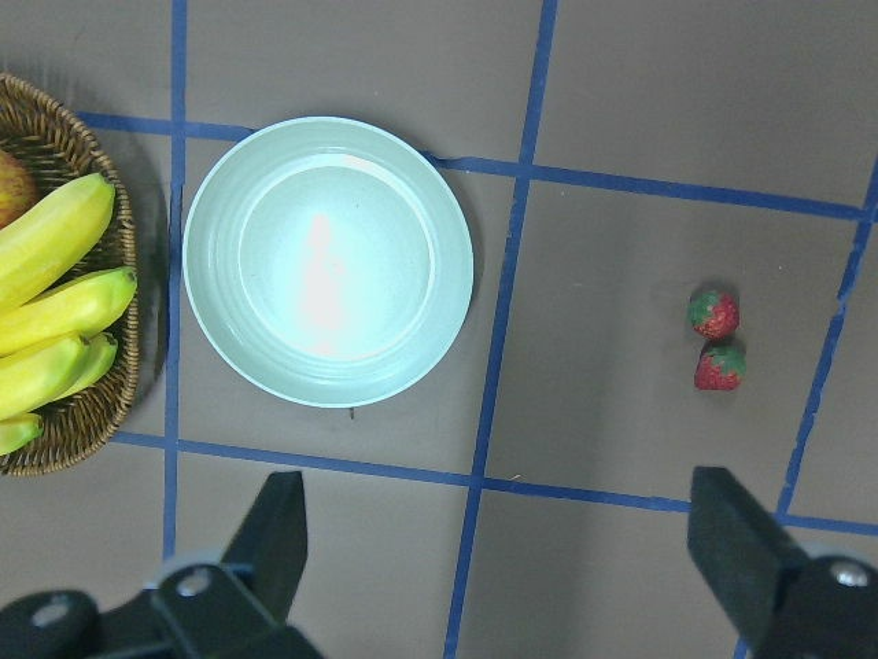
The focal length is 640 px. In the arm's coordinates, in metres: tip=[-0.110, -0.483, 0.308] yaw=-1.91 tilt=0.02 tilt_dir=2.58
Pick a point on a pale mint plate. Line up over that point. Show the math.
Pale mint plate: at (327, 247)
Spot straight below the gripper: (477, 284)
Offset right in the image ~ -0.104 m
Offset up in the image ~ 0.028 m
Image right, in the arm's axes = (cos(yaw), sin(yaw)) = (cos(-1.91), sin(-1.91)) = (-0.333, -0.943)
Image up, in the arm's axes = (-sin(yaw), cos(yaw)) = (0.943, -0.333)
Move = offset right * image right + offset up * image up = -0.104 * (-0.333, -0.943) + 0.028 * (0.943, -0.333) = (0.061, 0.089) m
Target = tip + move = (-0.110, -0.483) + (0.061, 0.089) = (-0.049, -0.394) m
Distance to move = sqrt(0.061**2 + 0.089**2) = 0.108 m
Lined up already (within 0.02 m)? 0.108 >= 0.02, so no
